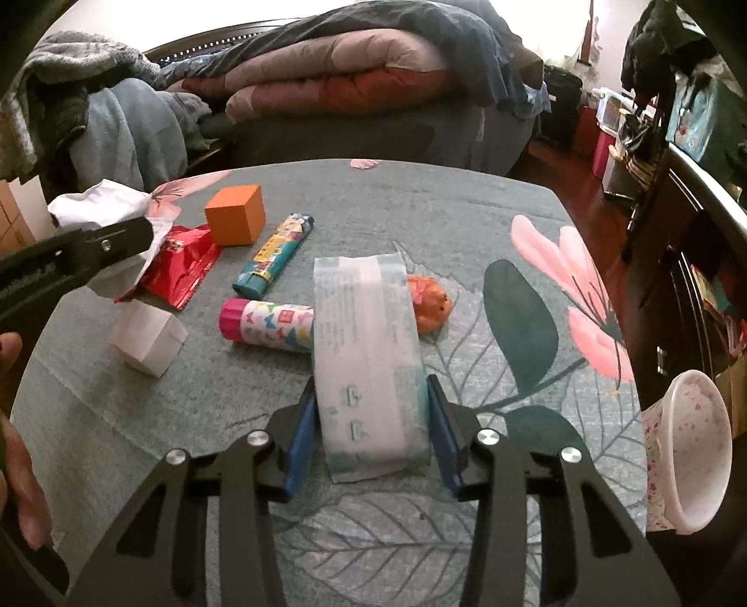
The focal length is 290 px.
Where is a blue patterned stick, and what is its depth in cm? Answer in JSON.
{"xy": [275, 255], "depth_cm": 17.6}
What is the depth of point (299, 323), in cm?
12.8
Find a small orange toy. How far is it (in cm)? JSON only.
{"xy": [431, 303], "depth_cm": 14.1}
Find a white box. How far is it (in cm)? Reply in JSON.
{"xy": [147, 341], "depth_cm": 12.5}
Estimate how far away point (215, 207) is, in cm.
17.4
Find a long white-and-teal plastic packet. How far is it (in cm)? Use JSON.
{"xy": [367, 355], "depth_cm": 10.5}
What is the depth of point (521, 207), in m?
0.23
